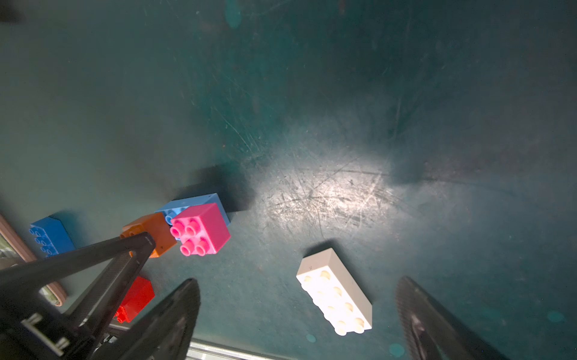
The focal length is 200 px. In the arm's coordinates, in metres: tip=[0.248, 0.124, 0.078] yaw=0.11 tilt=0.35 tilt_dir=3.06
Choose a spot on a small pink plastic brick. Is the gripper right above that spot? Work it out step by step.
Small pink plastic brick: pixel (199, 226)
Where the gripper would land: (322, 211)
Offset right in the image: about -0.083 m
Offset up in the image: about -0.006 m
Image right, in the arm's axes = (cos(yaw), sin(yaw)) = (cos(0.11), sin(0.11)) = (0.994, 0.110)
Image up, in the arm's axes = (-sin(yaw), cos(yaw)) = (-0.110, 0.994)
Move = offset right * image right + offset up * image up = -0.083 * (0.994, 0.110) + (-0.006) * (-0.110, 0.994) = (-0.082, -0.015) m
Goal = tip + move = (0.248, 0.124) + (-0.082, -0.015) = (0.166, 0.109) m
Length of the move = sqrt((-0.082)^2 + (-0.015)^2) = 0.083 m
Lined up (within 0.02 m)? 0.083 >= 0.02, so no
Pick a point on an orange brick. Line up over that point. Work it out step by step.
Orange brick: pixel (151, 224)
Where the gripper would land: (322, 211)
Offset right in the image: about -0.145 m
Offset up in the image: about -0.022 m
Image right, in the arm's axes = (cos(yaw), sin(yaw)) = (cos(0.11), sin(0.11)) = (0.994, 0.110)
Image up, in the arm's axes = (-sin(yaw), cos(yaw)) = (-0.110, 0.994)
Move = offset right * image right + offset up * image up = -0.145 * (0.994, 0.110) + (-0.022) * (-0.110, 0.994) = (-0.142, -0.038) m
Goal = tip + move = (0.248, 0.124) + (-0.142, -0.038) = (0.106, 0.086) m
Length of the move = sqrt((-0.142)^2 + (-0.038)^2) = 0.147 m
Already lined up (within 0.02 m)? 0.147 >= 0.02, so no
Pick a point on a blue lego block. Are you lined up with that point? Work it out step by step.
Blue lego block: pixel (51, 241)
Where the gripper would land: (322, 211)
Offset right in the image: about -0.408 m
Offset up in the image: about -0.123 m
Image right, in the arm's axes = (cos(yaw), sin(yaw)) = (cos(0.11), sin(0.11)) = (0.994, 0.110)
Image up, in the arm's axes = (-sin(yaw), cos(yaw)) = (-0.110, 0.994)
Move = offset right * image right + offset up * image up = -0.408 * (0.994, 0.110) + (-0.123) * (-0.110, 0.994) = (-0.392, -0.167) m
Goal = tip + move = (0.248, 0.124) + (-0.392, -0.167) = (-0.144, -0.043) m
Length of the move = sqrt((-0.392)^2 + (-0.167)^2) = 0.426 m
Lined up (within 0.02 m)? 0.426 >= 0.02, so no
